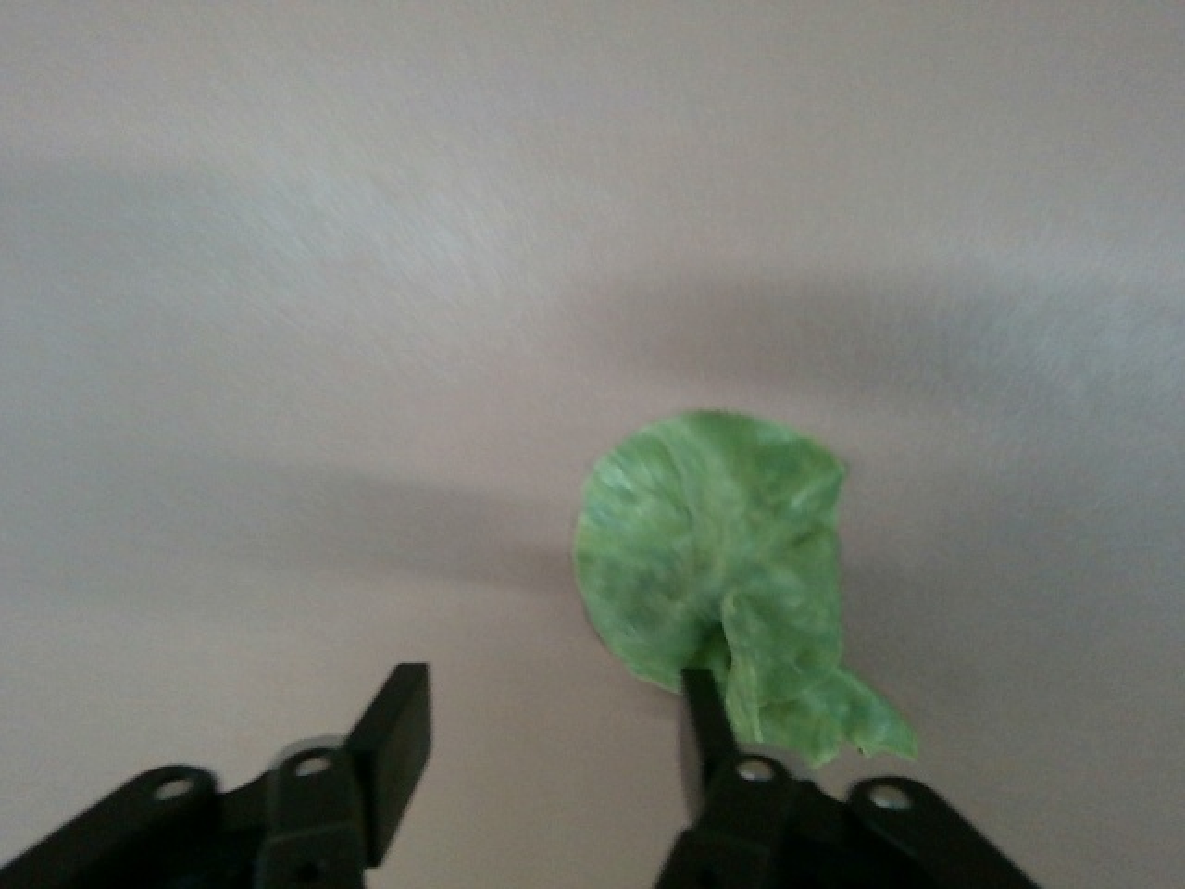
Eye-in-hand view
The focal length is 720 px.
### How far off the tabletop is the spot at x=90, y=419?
It's 0.0 cm up.

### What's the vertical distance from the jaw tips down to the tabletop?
The drop is 7.7 cm.

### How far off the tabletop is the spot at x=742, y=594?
It's 2.4 cm up.

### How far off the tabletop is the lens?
It's 22.2 cm up.

